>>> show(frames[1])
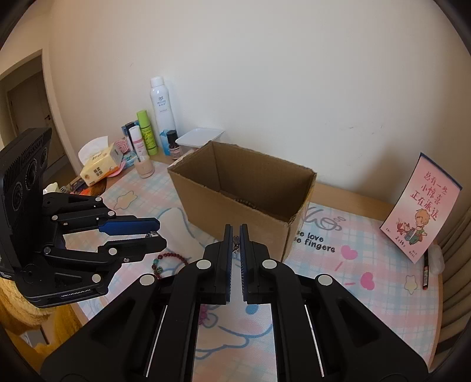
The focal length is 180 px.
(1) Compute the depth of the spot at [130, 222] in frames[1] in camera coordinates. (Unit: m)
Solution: 0.144 meters
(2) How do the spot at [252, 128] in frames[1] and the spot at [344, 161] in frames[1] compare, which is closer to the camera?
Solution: the spot at [344, 161] in frames[1]
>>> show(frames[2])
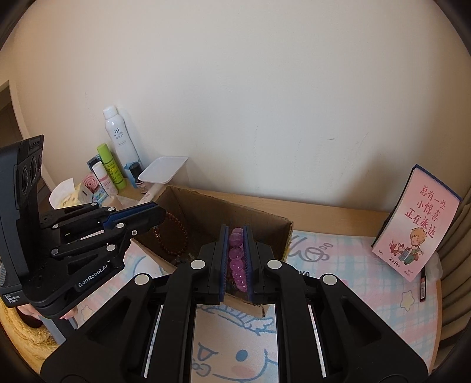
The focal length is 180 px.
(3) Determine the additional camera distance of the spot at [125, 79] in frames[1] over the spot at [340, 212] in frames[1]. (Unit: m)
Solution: 0.188 meters
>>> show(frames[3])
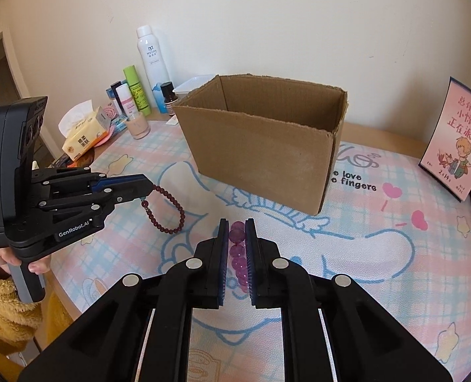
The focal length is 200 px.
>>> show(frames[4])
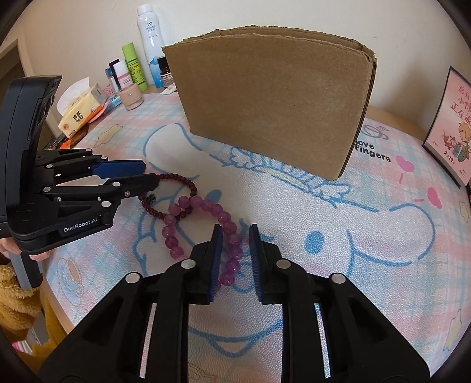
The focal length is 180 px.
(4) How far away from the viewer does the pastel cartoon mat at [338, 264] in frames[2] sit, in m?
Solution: 0.231 meters
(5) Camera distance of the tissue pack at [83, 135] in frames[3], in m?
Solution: 0.384 meters
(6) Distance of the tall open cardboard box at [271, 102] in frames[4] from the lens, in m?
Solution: 0.123 meters
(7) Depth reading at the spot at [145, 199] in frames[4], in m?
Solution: 0.162 meters
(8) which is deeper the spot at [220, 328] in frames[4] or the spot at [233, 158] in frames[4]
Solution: the spot at [233, 158] in frames[4]
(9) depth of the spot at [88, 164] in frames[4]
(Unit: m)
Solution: 0.134 meters
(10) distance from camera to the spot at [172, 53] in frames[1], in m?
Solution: 0.362 meters
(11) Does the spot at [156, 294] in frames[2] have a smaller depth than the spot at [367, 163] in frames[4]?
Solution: yep
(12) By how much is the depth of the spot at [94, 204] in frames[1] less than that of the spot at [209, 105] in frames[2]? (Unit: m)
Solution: 0.161 meters
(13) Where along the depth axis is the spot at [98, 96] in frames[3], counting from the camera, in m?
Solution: 0.626 meters
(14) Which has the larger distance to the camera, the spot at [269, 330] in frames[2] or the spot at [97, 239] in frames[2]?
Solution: the spot at [269, 330] in frames[2]
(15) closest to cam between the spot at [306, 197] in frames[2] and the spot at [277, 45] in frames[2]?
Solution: the spot at [277, 45] in frames[2]
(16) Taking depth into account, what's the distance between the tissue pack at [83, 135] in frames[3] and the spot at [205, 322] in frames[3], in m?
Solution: 0.479 meters
